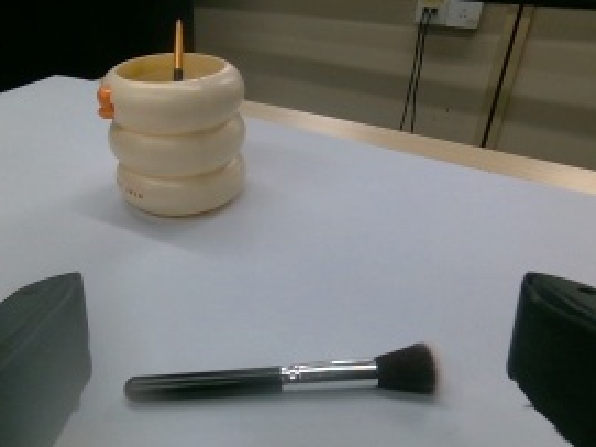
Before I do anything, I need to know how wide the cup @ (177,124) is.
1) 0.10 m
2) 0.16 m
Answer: 1
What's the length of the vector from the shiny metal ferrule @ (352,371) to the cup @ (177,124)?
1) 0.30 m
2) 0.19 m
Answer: 2
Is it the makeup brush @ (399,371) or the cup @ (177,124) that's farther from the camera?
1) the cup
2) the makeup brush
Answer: 1
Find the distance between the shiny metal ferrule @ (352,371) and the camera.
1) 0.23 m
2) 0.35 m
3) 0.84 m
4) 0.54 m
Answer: 1
